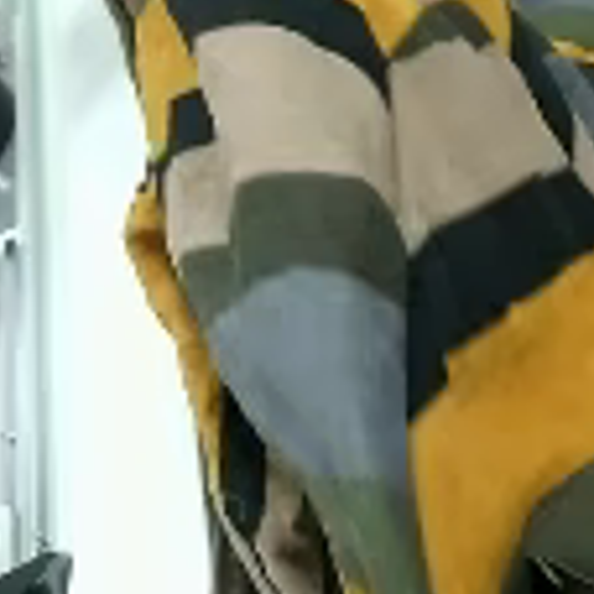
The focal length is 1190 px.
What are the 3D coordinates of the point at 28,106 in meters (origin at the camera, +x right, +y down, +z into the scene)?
(-0.153, -0.107, 0.700)

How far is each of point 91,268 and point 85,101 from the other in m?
0.130

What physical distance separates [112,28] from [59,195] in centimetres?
12.2

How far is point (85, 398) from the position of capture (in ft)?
1.794

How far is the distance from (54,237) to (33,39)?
0.579ft

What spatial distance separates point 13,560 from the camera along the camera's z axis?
0.499 meters

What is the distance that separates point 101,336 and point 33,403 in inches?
1.77

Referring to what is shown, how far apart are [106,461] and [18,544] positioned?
52 millimetres

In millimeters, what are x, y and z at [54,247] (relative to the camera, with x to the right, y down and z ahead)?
(-125, -25, 624)

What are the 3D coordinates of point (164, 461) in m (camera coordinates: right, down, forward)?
(-0.056, 0.069, 0.499)

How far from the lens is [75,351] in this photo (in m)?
0.569

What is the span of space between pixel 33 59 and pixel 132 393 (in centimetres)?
28.6

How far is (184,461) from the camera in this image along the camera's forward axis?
0.493 m

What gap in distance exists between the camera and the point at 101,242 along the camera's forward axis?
608mm

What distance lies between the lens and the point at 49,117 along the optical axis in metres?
0.698

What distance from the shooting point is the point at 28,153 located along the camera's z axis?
2.199ft

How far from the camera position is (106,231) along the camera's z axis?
61.1 centimetres

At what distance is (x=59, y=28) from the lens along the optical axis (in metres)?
0.748
